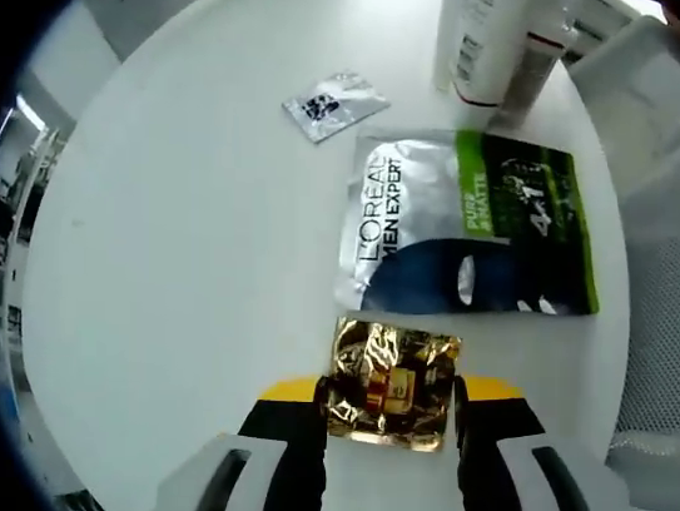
* **the flat mask pack at pixel x=470, y=222/the small sachet at pixel x=334, y=105 farther from lens:** small sachet
* **the table at pixel x=182, y=232 distance from lens (centimetres):** 16.9
* **closer to viewer the spot at pixel x=403, y=469 vs the spot at pixel x=157, y=299:** spot at pixel x=403, y=469
* **depth reading for the gold sachet at pixel x=390, y=385 (centimetres):** 11.4
* **the spot at pixel x=372, y=267 vs the spot at pixel x=294, y=120 closest:** spot at pixel x=372, y=267
* **which nearer the spot at pixel x=206, y=97 vs the spot at pixel x=316, y=352:** spot at pixel x=316, y=352
* **spatial distance the gold sachet at pixel x=390, y=385 to the table at pixel x=182, y=232 (centimetres):** 16.8
* **the small sachet at pixel x=334, y=105 / the spot at pixel x=403, y=469 distance (centimetres):** 23.7
